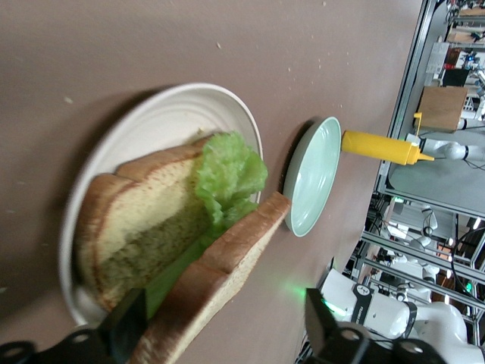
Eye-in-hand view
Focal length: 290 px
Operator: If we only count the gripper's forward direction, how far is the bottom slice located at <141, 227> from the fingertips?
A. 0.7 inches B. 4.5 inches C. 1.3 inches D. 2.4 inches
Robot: C.
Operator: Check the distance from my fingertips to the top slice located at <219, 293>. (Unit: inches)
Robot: 0.2 inches
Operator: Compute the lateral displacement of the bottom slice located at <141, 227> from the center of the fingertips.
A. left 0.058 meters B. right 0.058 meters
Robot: A.
